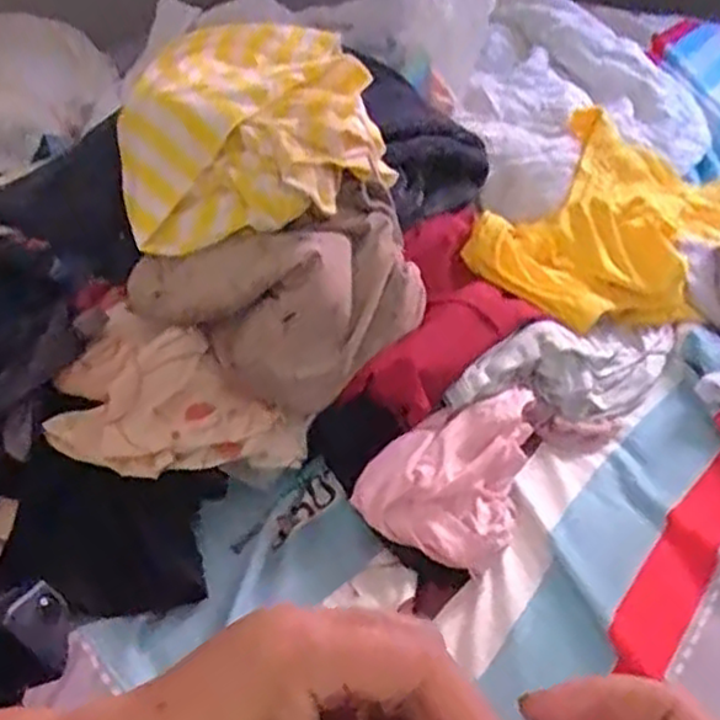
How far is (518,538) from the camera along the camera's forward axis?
0.534m

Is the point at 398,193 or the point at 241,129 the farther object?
the point at 398,193

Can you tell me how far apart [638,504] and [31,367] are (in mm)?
424

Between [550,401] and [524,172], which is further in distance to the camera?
[524,172]

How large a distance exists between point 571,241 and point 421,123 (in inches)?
6.20

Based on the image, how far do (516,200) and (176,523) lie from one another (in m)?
0.416

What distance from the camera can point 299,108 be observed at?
1.941ft

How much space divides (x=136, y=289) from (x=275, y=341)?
4.06 inches

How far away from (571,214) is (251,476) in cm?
33.5

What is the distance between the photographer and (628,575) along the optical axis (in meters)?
0.532

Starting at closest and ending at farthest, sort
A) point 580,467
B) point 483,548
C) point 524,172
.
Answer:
1. point 483,548
2. point 580,467
3. point 524,172

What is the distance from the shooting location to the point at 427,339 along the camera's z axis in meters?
0.588

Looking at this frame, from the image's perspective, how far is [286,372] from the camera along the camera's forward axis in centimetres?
56.0

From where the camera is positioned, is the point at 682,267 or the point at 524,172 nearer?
the point at 682,267

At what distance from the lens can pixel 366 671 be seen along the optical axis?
22.0cm

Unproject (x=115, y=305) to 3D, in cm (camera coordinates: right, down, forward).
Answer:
(-17.0, -3.8, 57.4)

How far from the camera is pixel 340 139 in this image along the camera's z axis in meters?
0.548

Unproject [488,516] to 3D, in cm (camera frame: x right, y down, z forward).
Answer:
(8.0, 9.9, 53.3)

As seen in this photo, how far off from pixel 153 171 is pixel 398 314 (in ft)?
0.630

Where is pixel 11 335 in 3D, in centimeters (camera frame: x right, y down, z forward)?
(-25.5, -1.9, 59.4)

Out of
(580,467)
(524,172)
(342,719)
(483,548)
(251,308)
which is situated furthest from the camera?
(524,172)

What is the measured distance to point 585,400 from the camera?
638mm

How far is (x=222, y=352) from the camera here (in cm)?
56.9
